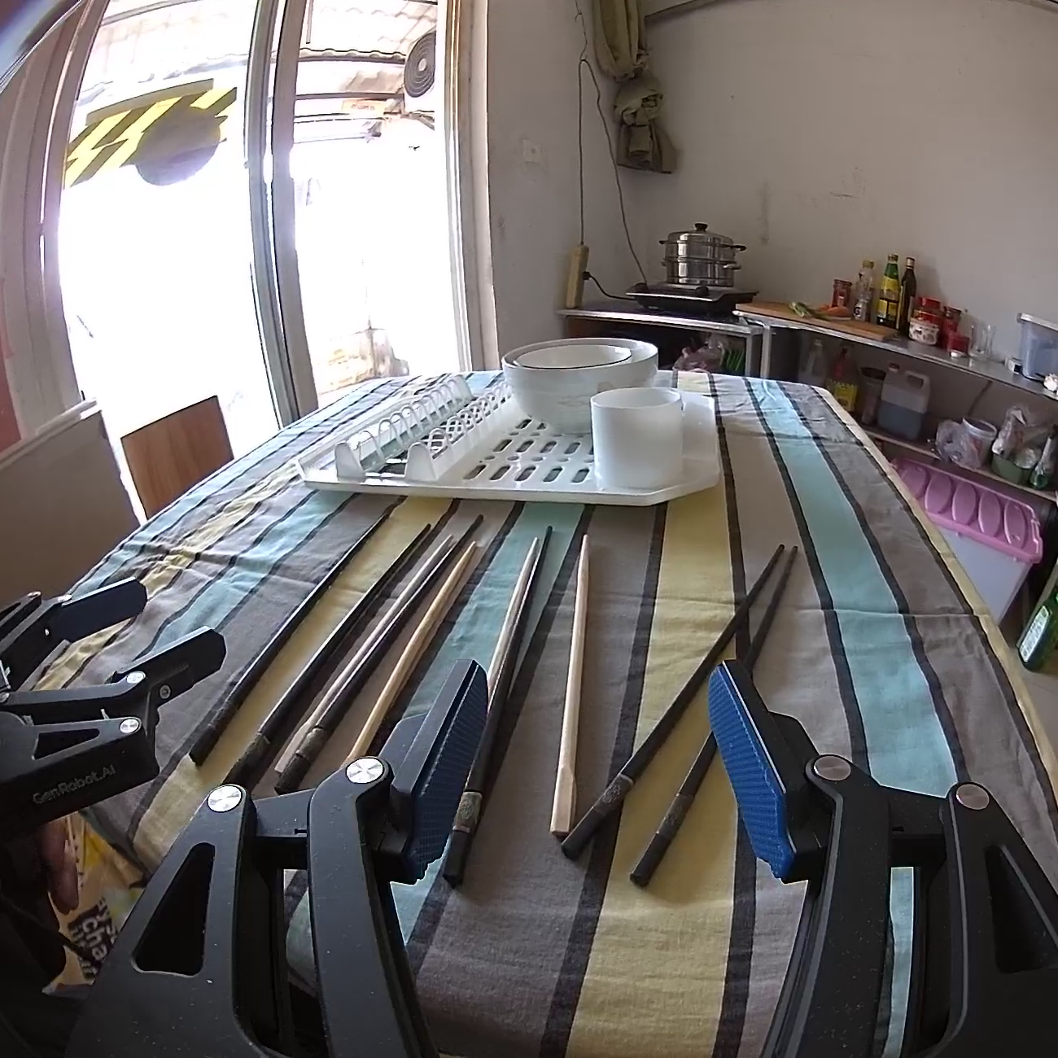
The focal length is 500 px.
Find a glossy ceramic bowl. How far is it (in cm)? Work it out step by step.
Location: (551, 395)
Edge pixels: (511, 388), (650, 384)
Span in pixels = sqrt((650 - 511)^2 + (388 - 384)^2) = 139 px
True span ≈ 12.9 cm
Depth = focal length * true span / span in pixels = 500 * 12.9 / 139 = 46.4 cm
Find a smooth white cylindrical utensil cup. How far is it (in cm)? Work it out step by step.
Location: (637, 424)
Edge pixels: (593, 441), (683, 437)
Span in pixels = sqrt((683 - 593)^2 + (441 - 437)^2) = 90 px
True span ≈ 6.5 cm
Depth = focal length * true span / span in pixels = 500 * 6.5 / 90 = 36.1 cm
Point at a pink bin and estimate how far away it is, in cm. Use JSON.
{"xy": [994, 534], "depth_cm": 101.1}
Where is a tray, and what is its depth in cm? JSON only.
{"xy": [478, 439], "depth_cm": 46.9}
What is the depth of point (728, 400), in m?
0.596
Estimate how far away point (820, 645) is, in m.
0.239
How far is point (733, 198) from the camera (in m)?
1.477
